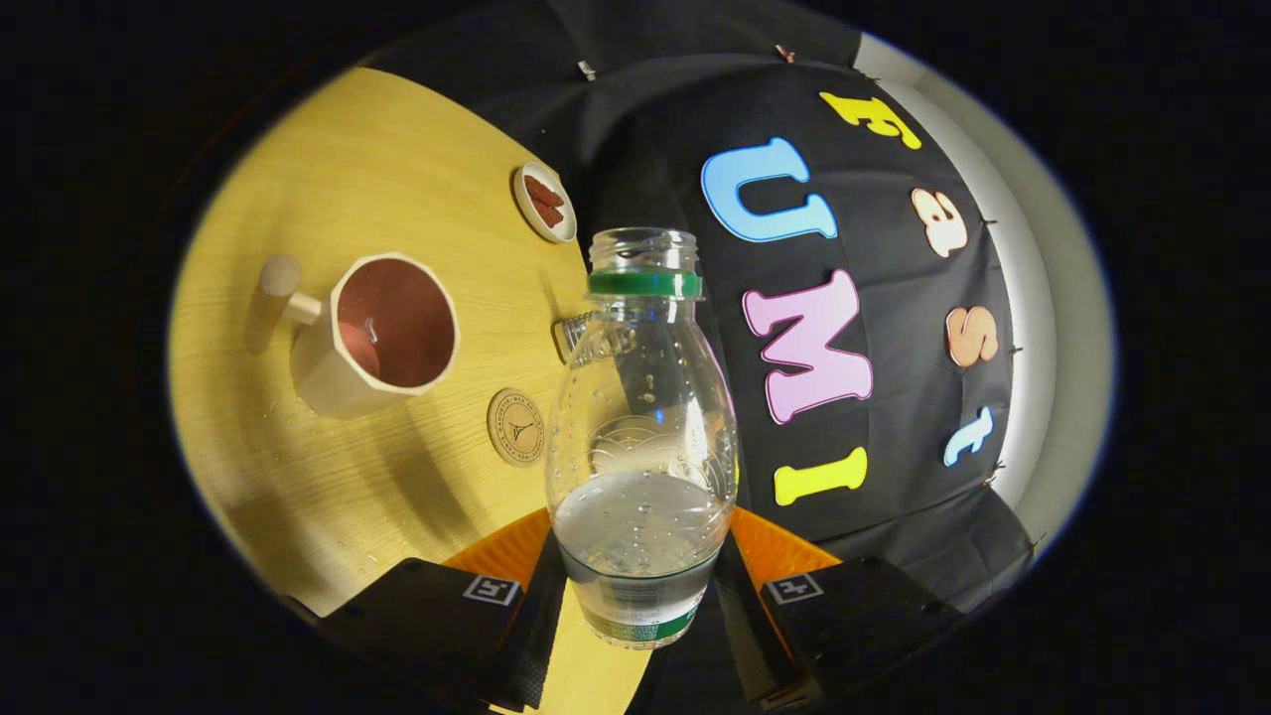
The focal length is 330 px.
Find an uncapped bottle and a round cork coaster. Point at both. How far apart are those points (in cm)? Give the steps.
Uncapped bottle: pixel (642, 427), depth ≈ 8.5 cm
Round cork coaster: pixel (514, 427), depth ≈ 31.7 cm
Gap in the image plane ≈ 14.4 cm
Depth gap = 31.7 - 8.5 = 23.2 cm
Distance = √(gap in the image plane² + depth gap²) = √(14.4² + 23.2²) = 27.3 cm
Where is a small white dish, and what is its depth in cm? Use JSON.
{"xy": [544, 201], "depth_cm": 55.4}
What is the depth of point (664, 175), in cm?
65.6
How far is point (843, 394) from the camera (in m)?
0.669
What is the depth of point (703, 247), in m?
0.672
